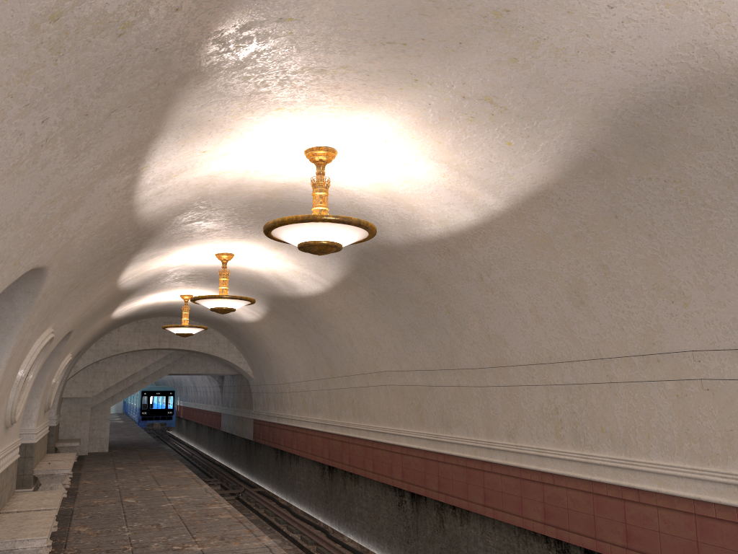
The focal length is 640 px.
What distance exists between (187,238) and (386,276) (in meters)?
2.73

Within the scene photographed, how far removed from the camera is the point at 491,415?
26.3ft

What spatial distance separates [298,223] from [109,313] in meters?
9.32

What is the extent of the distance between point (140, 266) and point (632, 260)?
22.4ft

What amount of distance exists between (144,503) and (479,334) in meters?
6.74

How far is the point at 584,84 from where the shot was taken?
13.7 feet

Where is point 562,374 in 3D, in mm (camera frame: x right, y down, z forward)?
(2025, 1014, 6689)

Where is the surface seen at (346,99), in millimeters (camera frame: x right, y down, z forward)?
(-168, -1316, 4736)

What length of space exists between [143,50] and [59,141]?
0.65 metres

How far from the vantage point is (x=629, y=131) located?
4.38 metres

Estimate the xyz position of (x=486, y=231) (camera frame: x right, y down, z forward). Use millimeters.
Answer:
(1184, -460, 6423)

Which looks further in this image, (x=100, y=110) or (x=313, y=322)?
(x=313, y=322)

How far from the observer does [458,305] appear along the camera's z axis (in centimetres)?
788

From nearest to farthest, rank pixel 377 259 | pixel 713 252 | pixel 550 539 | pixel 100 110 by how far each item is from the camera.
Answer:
1. pixel 100 110
2. pixel 713 252
3. pixel 550 539
4. pixel 377 259

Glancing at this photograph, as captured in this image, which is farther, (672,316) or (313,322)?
(313,322)

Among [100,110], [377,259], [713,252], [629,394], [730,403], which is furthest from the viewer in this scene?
[377,259]

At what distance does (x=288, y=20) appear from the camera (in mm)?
3421

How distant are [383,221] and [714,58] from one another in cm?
420

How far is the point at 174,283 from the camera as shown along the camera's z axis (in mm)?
12587

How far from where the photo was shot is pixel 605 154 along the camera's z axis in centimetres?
469

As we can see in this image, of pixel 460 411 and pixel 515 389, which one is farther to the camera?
pixel 460 411

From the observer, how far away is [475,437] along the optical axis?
8.38 metres

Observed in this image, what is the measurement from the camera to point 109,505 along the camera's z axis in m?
10.7
